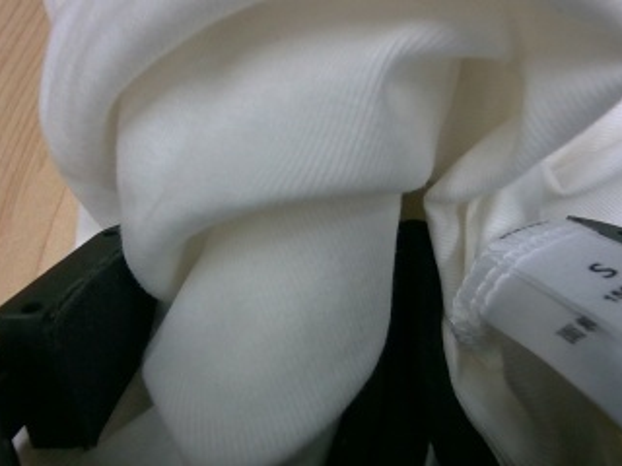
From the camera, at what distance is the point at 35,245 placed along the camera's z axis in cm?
12.3

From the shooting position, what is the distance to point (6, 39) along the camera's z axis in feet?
0.454

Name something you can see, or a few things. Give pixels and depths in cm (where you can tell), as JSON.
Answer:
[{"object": "white garment", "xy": [282, 241], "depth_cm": 5.9}, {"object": "size label", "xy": [613, 292]}]

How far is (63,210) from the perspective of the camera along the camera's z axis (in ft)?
0.408

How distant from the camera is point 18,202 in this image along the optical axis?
4.95 inches

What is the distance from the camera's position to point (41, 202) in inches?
4.92
